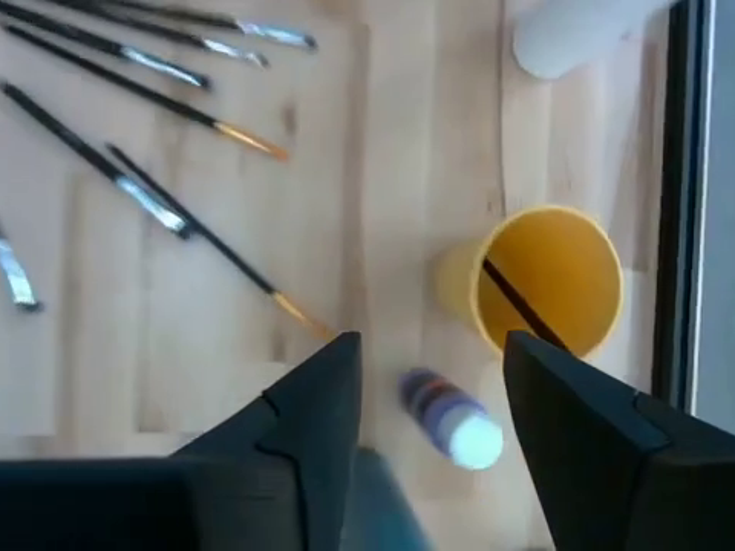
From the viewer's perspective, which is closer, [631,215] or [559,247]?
[559,247]

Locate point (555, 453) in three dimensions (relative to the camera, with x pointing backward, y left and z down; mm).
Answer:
(-80, -31, 30)

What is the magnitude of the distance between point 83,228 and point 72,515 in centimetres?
30.4

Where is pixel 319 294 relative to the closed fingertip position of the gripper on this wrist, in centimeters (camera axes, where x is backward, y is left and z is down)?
(-21.5, 4.8, -0.5)

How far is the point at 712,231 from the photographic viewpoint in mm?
356

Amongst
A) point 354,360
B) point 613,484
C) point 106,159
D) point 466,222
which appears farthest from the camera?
point 466,222

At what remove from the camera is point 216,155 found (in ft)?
1.021

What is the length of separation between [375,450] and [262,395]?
0.275m

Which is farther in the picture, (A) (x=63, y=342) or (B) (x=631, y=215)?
(B) (x=631, y=215)

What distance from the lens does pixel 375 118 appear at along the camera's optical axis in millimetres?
327

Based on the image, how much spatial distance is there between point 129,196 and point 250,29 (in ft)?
0.416

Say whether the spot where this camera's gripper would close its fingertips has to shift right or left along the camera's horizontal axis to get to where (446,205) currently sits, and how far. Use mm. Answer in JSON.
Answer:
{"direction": "right", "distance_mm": 37}

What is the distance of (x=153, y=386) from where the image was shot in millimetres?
309

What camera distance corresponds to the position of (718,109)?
35.3 centimetres

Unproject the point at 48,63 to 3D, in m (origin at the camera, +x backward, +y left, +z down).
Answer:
(-0.295, 0.184, -0.123)

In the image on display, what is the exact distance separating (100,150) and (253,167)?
0.288 ft

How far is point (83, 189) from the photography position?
0.300 m

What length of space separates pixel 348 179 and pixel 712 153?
0.269 m

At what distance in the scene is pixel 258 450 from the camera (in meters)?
0.060

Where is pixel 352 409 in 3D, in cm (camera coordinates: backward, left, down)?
(-9.3, 0.3, 2.5)

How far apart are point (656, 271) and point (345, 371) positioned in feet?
1.167

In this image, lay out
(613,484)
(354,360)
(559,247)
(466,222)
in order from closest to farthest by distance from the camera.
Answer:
1. (613,484)
2. (354,360)
3. (559,247)
4. (466,222)

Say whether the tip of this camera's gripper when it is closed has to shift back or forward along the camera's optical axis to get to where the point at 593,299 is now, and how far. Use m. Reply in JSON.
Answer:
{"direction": "forward", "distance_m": 0.142}

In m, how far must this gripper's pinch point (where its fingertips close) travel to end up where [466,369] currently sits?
0.242

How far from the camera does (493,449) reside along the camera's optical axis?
24.0 centimetres

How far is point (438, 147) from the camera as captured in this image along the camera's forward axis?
334mm

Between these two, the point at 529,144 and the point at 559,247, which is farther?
the point at 529,144
